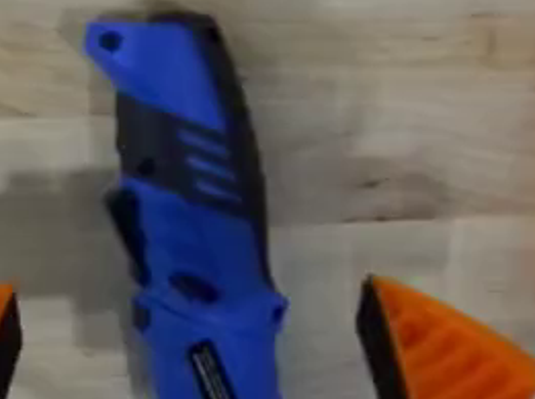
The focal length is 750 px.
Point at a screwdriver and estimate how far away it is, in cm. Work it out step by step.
Pixel: (185, 203)
Opposite edges: (133, 309), (272, 282)
Size in pixels = sqrt((272 - 133)^2 + (309 - 282)^2) = 142 px
Real size ≈ 4.9 cm
Depth = focal length * real size / size in pixels = 750 * 4.9 / 142 = 25.9 cm
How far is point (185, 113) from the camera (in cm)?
23.6
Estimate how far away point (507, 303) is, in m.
0.312
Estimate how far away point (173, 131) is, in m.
0.238
